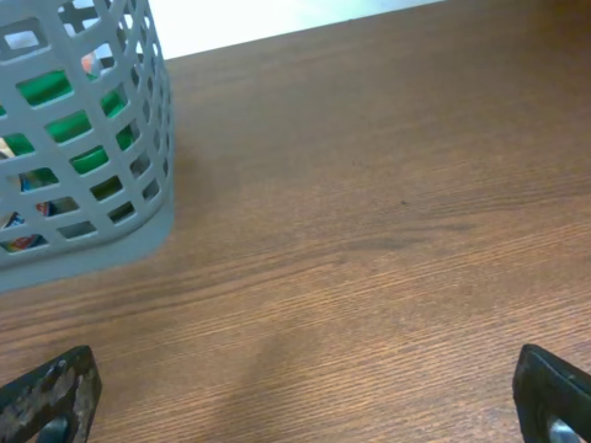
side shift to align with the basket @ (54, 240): Left: 17.1 centimetres
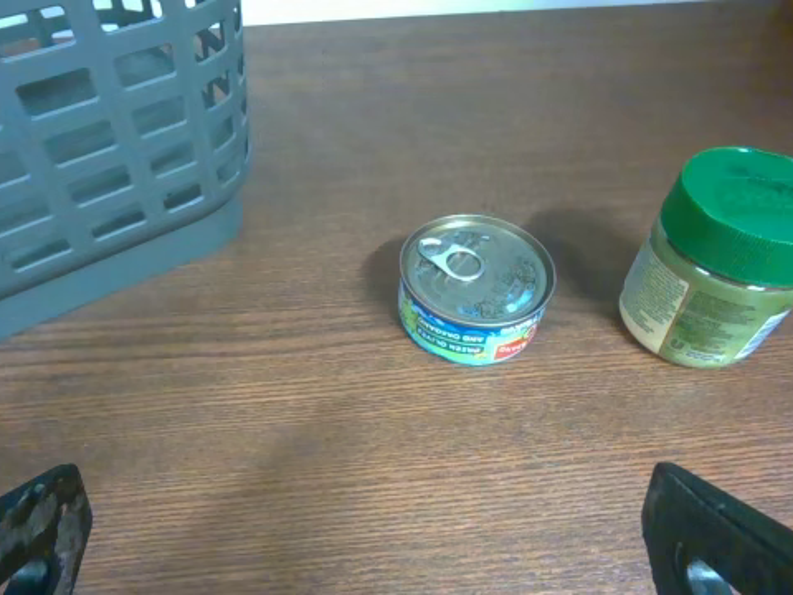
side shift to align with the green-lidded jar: Right: 14.4 centimetres
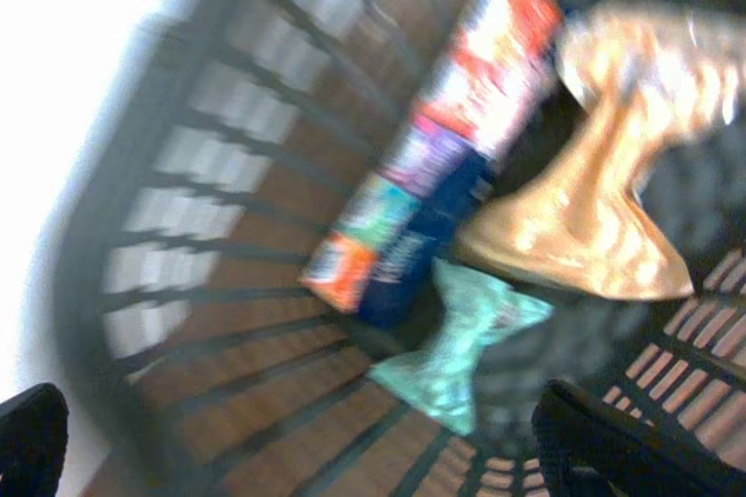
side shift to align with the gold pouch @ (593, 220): Right: 18.0 centimetres
